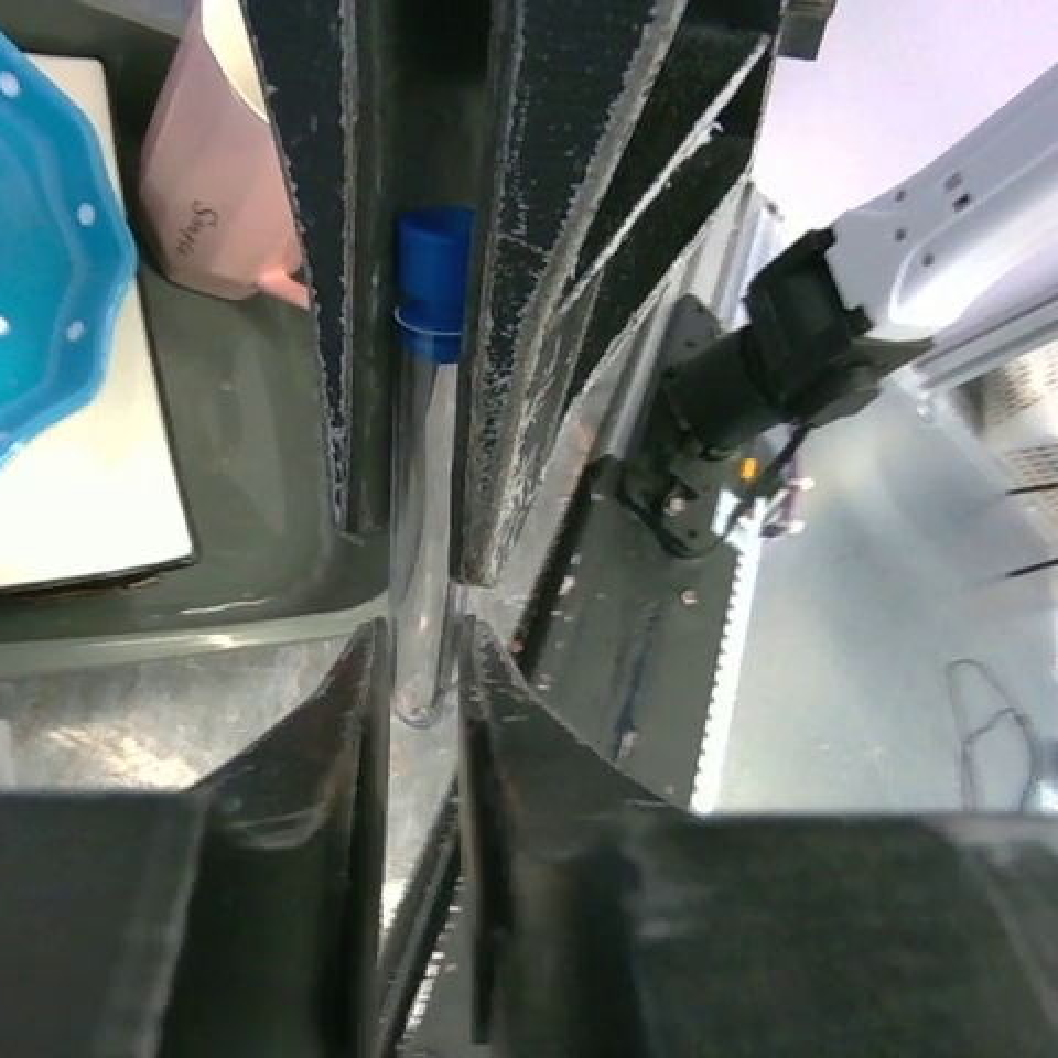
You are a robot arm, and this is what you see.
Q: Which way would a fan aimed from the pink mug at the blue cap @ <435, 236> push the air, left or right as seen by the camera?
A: right
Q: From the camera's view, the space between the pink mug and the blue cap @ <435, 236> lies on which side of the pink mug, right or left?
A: right
